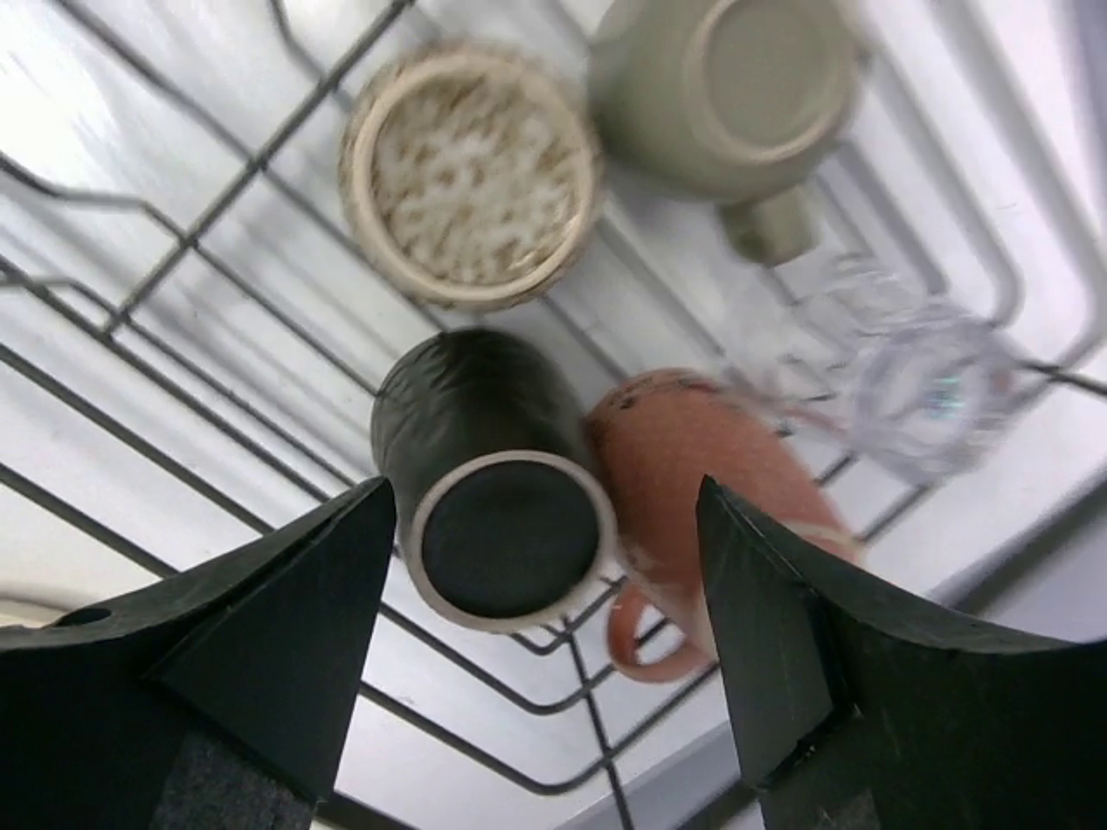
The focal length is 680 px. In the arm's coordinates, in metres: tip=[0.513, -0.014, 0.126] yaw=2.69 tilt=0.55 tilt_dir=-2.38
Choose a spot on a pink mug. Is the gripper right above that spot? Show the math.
Pink mug: at (670, 427)
Where the gripper would land: (536, 478)
Offset right in the image ≈ 0.045 m
Offset up in the image ≈ -0.006 m, ignoring height (the point only appears above the landing spot because of the viewpoint)
Image right, in the arm's axes = (cos(yaw), sin(yaw)) = (cos(2.69), sin(2.69)) = (-0.900, 0.436)
Image up, in the arm's axes = (-sin(yaw), cos(yaw)) = (-0.436, -0.900)
Move = offset right · image right + offset up · image up = 0.045 · (-0.900, 0.436) + (-0.006) · (-0.436, -0.900) = (-0.038, 0.025) m
Target = tip + move = (0.513, -0.014) + (-0.038, 0.025) = (0.475, 0.011) m
Distance to move = √((-0.038)² + 0.025²) = 0.045 m
Lined up (within 0.02 m)? 0.045 ≥ 0.02, so no
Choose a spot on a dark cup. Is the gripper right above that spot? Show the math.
Dark cup: at (505, 514)
Where the gripper would land: (536, 478)
Offset right in the image ≈ -0.008 m
Offset up in the image ≈ -0.008 m
Image right, in the arm's axes = (cos(yaw), sin(yaw)) = (cos(2.69), sin(2.69)) = (-0.900, 0.436)
Image up, in the arm's axes = (-sin(yaw), cos(yaw)) = (-0.436, -0.900)
Move = offset right · image right + offset up · image up = -0.008 · (-0.900, 0.436) + (-0.008) · (-0.436, -0.900) = (0.011, 0.004) m
Target = tip + move = (0.513, -0.014) + (0.011, 0.004) = (0.524, -0.010) m
Distance to move = √(0.011² + 0.004²) = 0.012 m
Lined up (within 0.02 m)? 0.012 < 0.02, so yes
